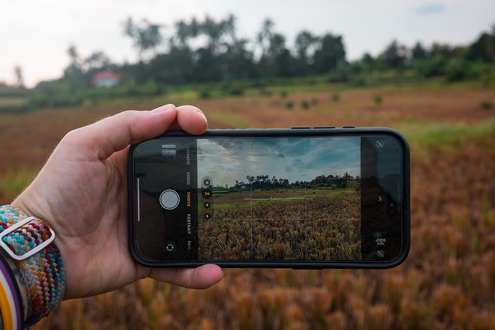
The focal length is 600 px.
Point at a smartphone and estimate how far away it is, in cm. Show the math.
Position in the image: (271, 199)
Endpoints: (129, 201), (409, 195)
Apparent size = √((409 - 129)² + (201 - 195)²) = 280 px
Physical size ≈ 15.2 cm
Distance from the camera = focal length × physical size / apparent size = 600 × 15.2 / 280 = 32.6 cm
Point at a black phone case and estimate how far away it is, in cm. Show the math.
Position in the image: (287, 134)
Endpoints: (129, 207), (409, 191)
Apparent size = √((409 - 129)² + (207 - 191)²) = 280 px
Physical size ≈ 15.2 cm
Distance from the camera = focal length × physical size / apparent size = 600 × 15.2 / 280 = 32.6 cm
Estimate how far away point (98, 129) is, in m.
0.330
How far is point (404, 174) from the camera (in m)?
0.326
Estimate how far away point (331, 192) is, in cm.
32.6
